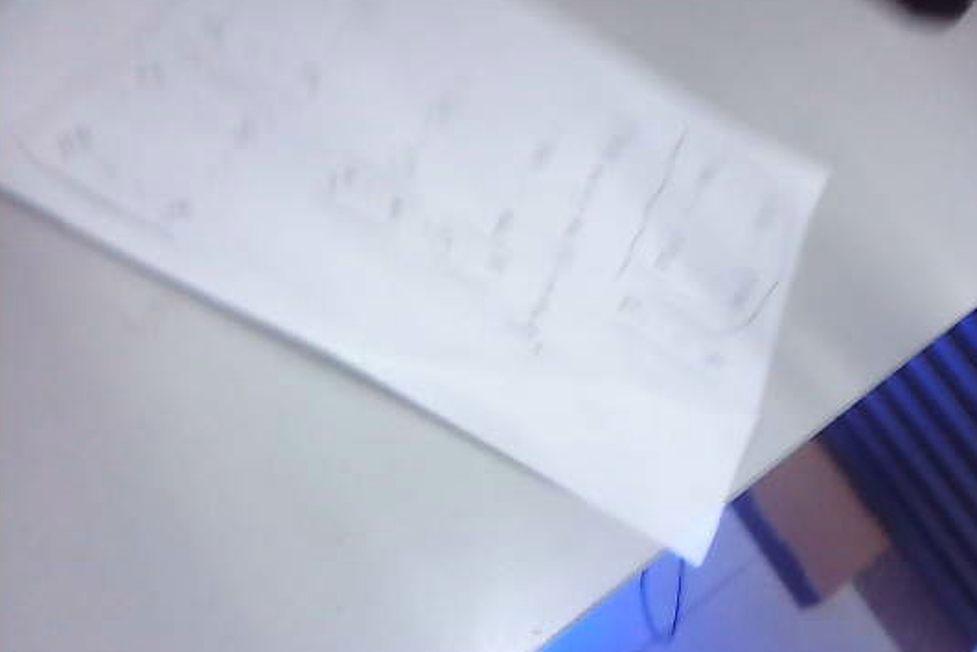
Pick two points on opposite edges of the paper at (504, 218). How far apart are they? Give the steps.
True size ≈ 26.3 cm
Opposite edges: (149, 26), (767, 360)
Size in the image = sqrt((767 - 149)^2 + (360 - 26)^2) = 702 px
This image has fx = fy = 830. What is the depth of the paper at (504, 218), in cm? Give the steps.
Depth = focal length * true size / size in the image = 830 * 26.3 / 702 = 31.1 cm
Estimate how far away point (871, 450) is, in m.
1.028
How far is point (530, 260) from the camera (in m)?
0.319
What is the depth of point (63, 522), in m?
0.223
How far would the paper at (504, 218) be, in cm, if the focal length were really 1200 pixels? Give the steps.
Depth = focal length * true size / size in the image = 1200 * 26.3 / 702 = 45.0 cm
